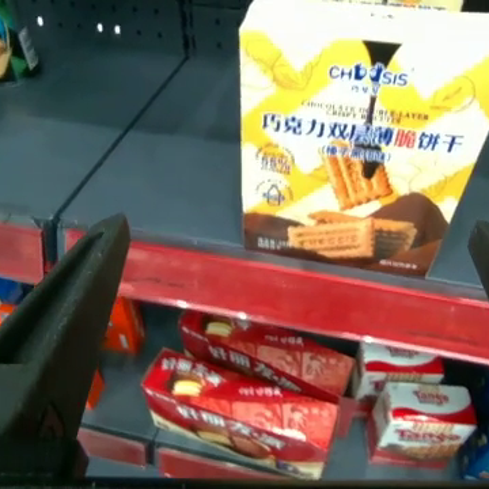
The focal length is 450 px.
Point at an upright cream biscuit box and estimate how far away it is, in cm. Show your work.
Position in the image: (374, 129)
Opposite edges: (240, 121), (482, 147)
Span in pixels = sqrt((482 - 240)**2 + (147 - 121)**2) = 243 px
Real span ~ 11.0 cm
Depth = focal length * real span / span in pixels = 450 * 11.0 / 243 = 20.4 cm
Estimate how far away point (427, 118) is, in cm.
19.3
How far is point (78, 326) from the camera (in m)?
0.088
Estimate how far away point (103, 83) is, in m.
0.435
